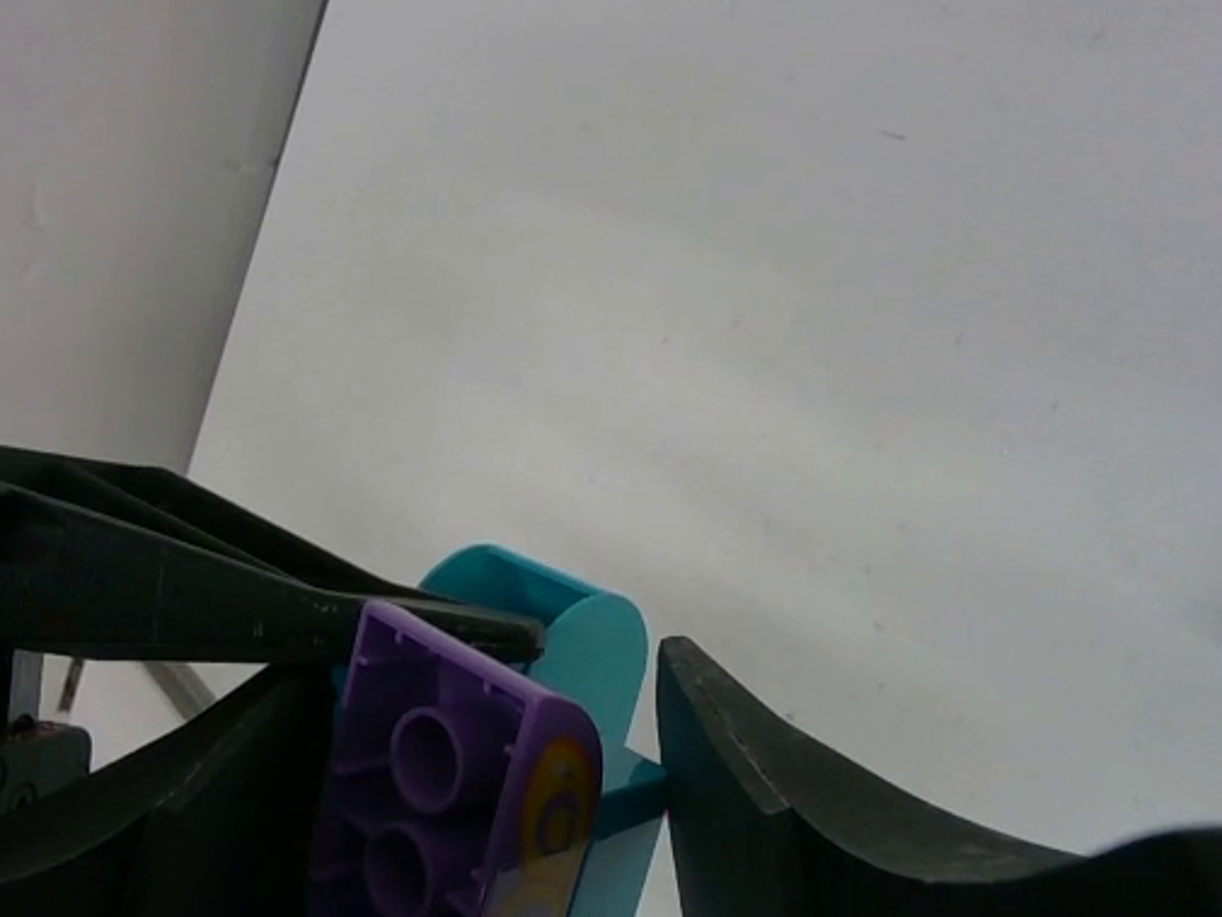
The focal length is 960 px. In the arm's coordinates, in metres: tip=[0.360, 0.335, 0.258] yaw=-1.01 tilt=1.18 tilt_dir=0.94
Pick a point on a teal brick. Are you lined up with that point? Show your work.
Teal brick: pixel (589, 666)
Where the gripper would land, going straight down: (587, 663)
Offset right in the image ≈ 0.002 m
Offset up in the image ≈ -0.001 m
Image right, in the arm's axes = (cos(yaw), sin(yaw)) = (cos(-1.01), sin(-1.01)) = (0.532, -0.847)
Image up, in the arm's axes = (-sin(yaw), cos(yaw)) = (0.847, 0.532)
Move = offset right · image right + offset up · image up = 0.002 · (0.532, -0.847) + (-0.001) · (0.847, 0.532) = (0.000, -0.002) m
Goal = tip + move = (0.360, 0.335) + (0.000, -0.002) = (0.360, 0.333) m
Distance to move = √(0.000² + (-0.002)²) = 0.002 m
Lined up (within 0.02 m)? 0.002 < 0.02, so yes
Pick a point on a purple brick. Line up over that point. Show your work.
Purple brick: pixel (444, 881)
Where the gripper would land, going straight down: (587, 663)
Offset right in the image ≈ 0.018 m (as if seen from straight overhead; perspective puts the point's pixel left of the landing spot)
Offset up in the image ≈ -0.027 m
Image right, in the arm's axes = (cos(yaw), sin(yaw)) = (cos(-1.01), sin(-1.01)) = (0.532, -0.847)
Image up, in the arm's axes = (-sin(yaw), cos(yaw)) = (0.847, 0.532)
Move = offset right · image right + offset up · image up = 0.018 · (0.532, -0.847) + (-0.027) · (0.847, 0.532) = (-0.013, -0.030) m
Goal = tip + move = (0.360, 0.335) + (-0.013, -0.030) = (0.347, 0.305) m
Distance to move = √((-0.013)² + (-0.030)²) = 0.033 m
Lined up before moving (within 0.02 m)? 0.033 ≥ 0.02, so no
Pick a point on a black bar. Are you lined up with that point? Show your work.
Black bar: pixel (114, 557)
Where the gripper would land, going straight down: (587, 663)
Offset right in the image ≈ -0.011 m
Offset up in the image ≈ 0.011 m
Image right, in the arm's axes = (cos(yaw), sin(yaw)) = (cos(-1.01), sin(-1.01)) = (0.532, -0.847)
Image up, in the arm's axes = (-sin(yaw), cos(yaw)) = (0.847, 0.532)
Move = offset right · image right + offset up · image up = -0.011 · (0.532, -0.847) + 0.011 · (0.847, 0.532) = (0.003, 0.015) m
Goal = tip + move = (0.360, 0.335) + (0.003, 0.015) = (0.363, 0.350) m
Distance to move = √(0.003² + 0.015²) = 0.015 m
Lined up (within 0.02 m)? 0.015 < 0.02, so yes
